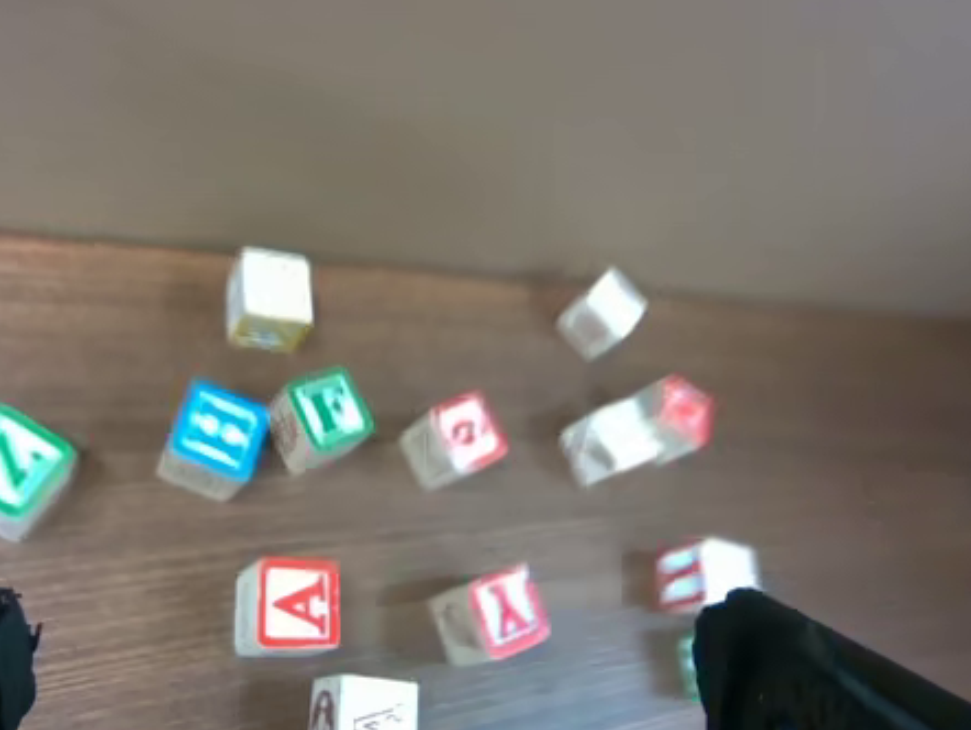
Prompt: how far the red-faced cube at 490,616 from gripper fingers
Measure in centimeters. Leave out the unit.
Response: 19.9

Prompt: Give me the side offset to the cream cube at 598,319, measured from the fingertips. Measure in centimeters.
Response: right by 11.9

Prompt: What distance separates the cream cube at 598,319 from the camera in centimeters? Leave out the unit.
Response: 38.8

